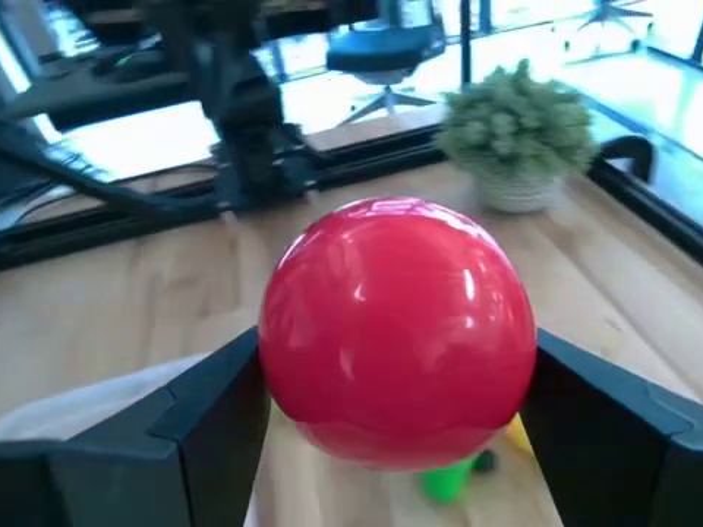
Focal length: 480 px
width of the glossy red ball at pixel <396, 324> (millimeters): 49
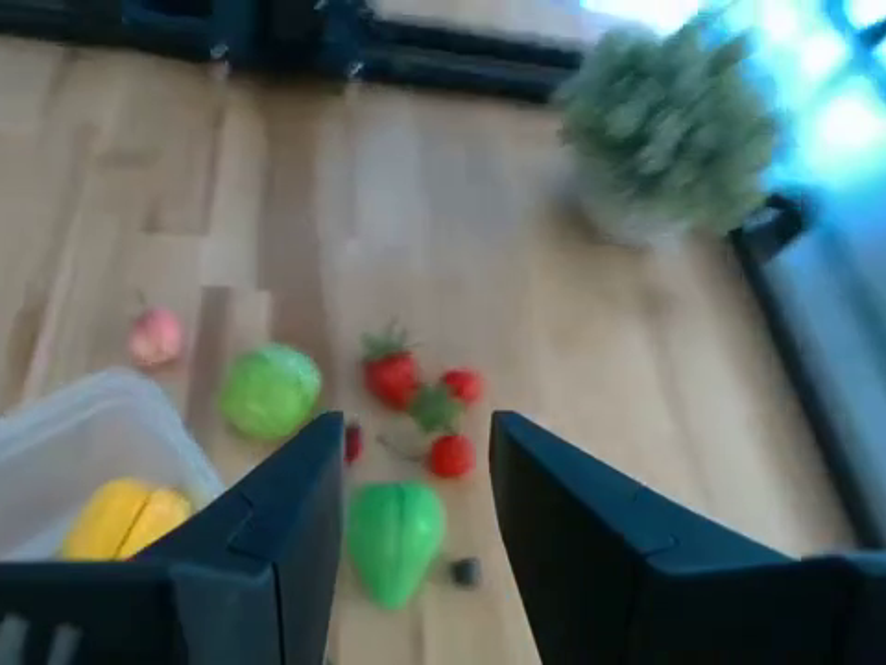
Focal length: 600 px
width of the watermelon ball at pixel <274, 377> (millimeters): 48
